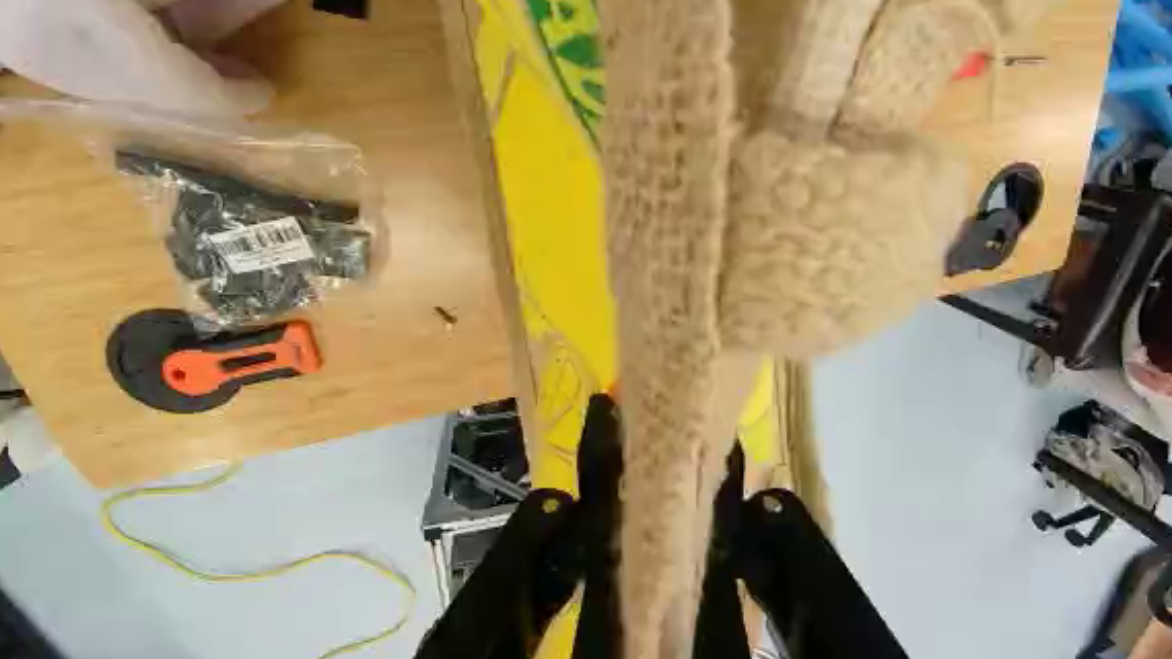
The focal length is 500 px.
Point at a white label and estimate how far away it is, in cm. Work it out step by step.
Position in the image: (264, 244)
Endpoints: (220, 254), (305, 237)
Size in the image = √((305 - 220)² + (254 - 237)²) = 87 px
Actual size ≈ 5.6 cm
Distance = focal length · actual size / size in the image = 500 · 5.6 / 87 = 32.2 cm
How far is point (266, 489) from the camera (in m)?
1.12
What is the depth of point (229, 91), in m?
0.26
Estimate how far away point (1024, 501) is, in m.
2.05
